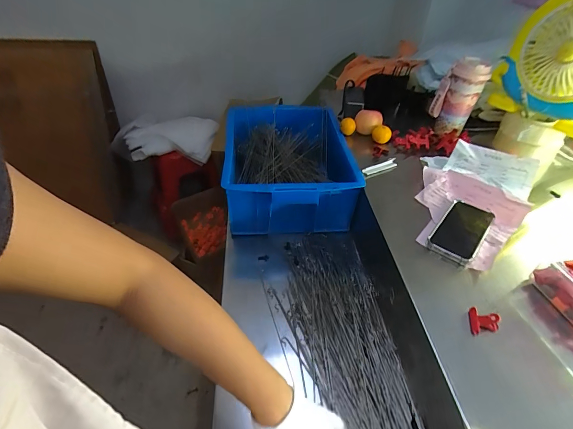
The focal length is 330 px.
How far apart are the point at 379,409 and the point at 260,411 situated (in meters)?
0.258

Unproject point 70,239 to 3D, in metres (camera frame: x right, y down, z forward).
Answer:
(-0.162, 0.019, 0.250)

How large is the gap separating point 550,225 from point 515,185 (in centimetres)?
26.9

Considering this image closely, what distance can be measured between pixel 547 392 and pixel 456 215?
1.013 feet

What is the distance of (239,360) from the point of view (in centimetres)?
34.1

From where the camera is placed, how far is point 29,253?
0.217 metres

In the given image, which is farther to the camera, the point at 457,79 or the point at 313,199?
the point at 457,79

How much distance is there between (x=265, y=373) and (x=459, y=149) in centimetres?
70.4

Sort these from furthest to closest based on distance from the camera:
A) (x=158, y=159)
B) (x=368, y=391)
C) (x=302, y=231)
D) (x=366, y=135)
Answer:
(x=158, y=159) → (x=366, y=135) → (x=302, y=231) → (x=368, y=391)

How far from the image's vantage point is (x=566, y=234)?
864mm

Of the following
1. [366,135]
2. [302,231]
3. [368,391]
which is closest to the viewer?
[368,391]

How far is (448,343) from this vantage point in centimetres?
59.3

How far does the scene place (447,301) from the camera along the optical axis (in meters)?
0.588

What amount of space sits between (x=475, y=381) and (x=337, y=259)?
33.3cm

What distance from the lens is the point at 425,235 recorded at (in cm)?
59.2

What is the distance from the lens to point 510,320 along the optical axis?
0.551 metres

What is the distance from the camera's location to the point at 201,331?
1.102 ft

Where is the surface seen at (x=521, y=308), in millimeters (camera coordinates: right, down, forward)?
(392, 157, 552)

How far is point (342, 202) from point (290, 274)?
0.196m

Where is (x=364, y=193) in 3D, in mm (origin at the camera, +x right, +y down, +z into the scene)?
(170, -45, 727)

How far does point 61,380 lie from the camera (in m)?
0.187

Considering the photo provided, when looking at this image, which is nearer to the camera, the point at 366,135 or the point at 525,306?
the point at 525,306

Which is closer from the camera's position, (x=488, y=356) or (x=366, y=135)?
(x=488, y=356)
